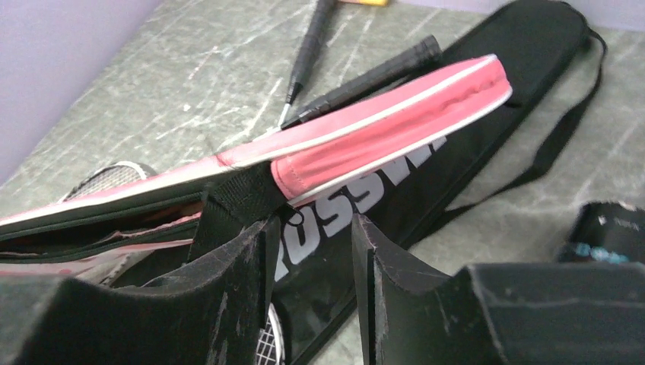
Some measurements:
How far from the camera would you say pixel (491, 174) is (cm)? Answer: 31.3
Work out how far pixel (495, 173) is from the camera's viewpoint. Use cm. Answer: 31.3
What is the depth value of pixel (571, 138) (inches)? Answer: 11.9
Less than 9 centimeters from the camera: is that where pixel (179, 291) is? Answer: Yes
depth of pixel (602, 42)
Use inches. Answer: 12.7
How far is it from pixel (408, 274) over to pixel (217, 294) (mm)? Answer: 43
